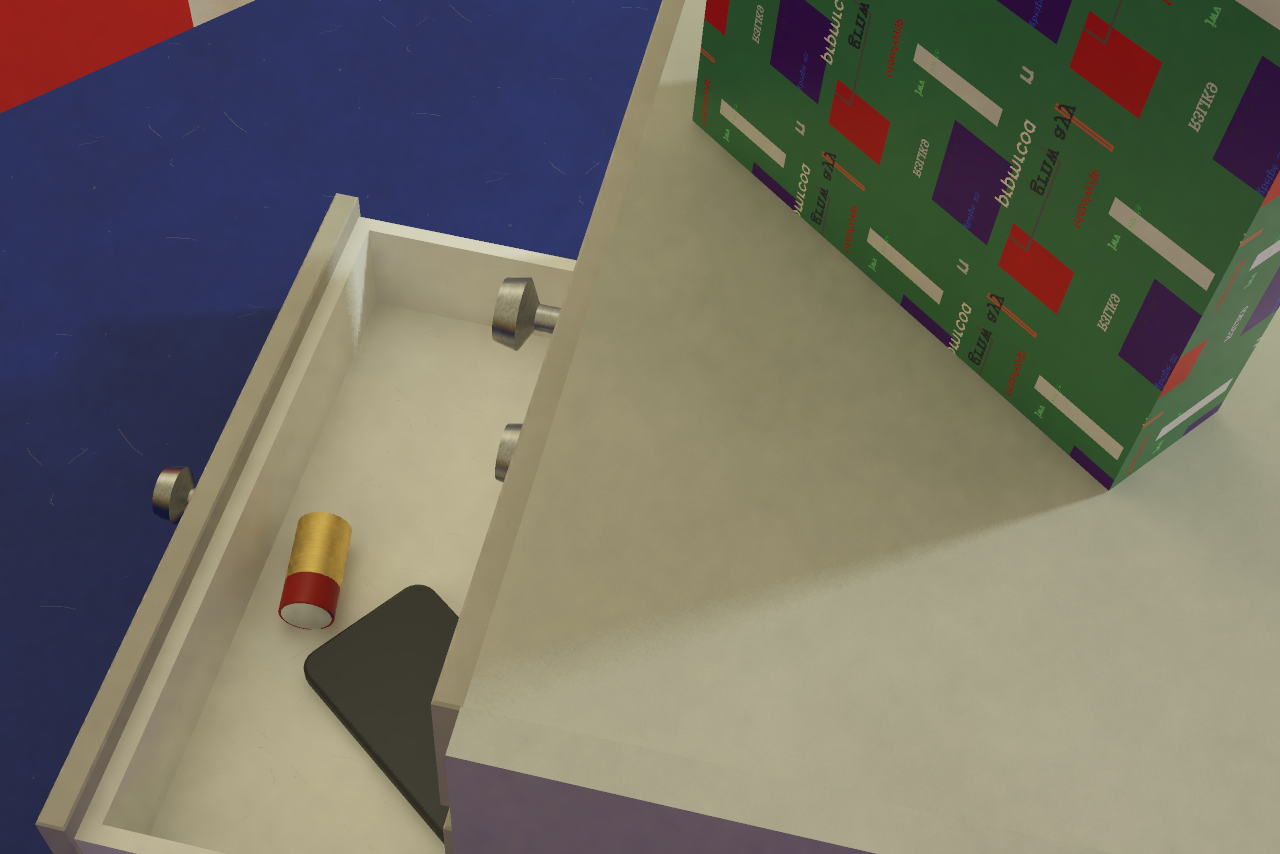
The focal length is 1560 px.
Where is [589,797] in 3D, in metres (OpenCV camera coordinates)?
(-0.013, 0.099, 0.414)

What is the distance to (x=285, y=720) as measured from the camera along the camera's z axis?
2.311 ft

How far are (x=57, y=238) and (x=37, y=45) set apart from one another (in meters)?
1.117

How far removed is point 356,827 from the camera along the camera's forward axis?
0.676m

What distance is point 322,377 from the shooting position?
78.4 centimetres

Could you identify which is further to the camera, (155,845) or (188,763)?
(188,763)

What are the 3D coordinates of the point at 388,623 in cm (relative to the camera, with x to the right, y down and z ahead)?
(-11.8, 9.2, 72.8)

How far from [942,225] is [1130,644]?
0.138 metres

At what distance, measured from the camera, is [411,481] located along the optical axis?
78.7 centimetres

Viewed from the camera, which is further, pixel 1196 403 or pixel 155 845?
pixel 155 845

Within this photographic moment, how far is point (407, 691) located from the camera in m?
0.708

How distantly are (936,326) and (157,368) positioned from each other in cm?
49.0

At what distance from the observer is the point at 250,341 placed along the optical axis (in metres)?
0.858

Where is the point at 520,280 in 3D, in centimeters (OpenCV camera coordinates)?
(-4.4, -5.4, 57.0)

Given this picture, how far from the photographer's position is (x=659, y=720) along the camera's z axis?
42.3 centimetres

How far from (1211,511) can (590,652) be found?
0.197 meters

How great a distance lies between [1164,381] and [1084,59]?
0.094 metres

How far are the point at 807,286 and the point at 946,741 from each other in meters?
0.168

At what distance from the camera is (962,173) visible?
0.462 metres

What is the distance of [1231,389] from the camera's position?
0.507 m

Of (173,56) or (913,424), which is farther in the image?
(173,56)

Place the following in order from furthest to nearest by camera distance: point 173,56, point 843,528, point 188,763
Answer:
point 173,56
point 188,763
point 843,528

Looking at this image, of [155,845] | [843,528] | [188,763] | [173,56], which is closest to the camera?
[843,528]
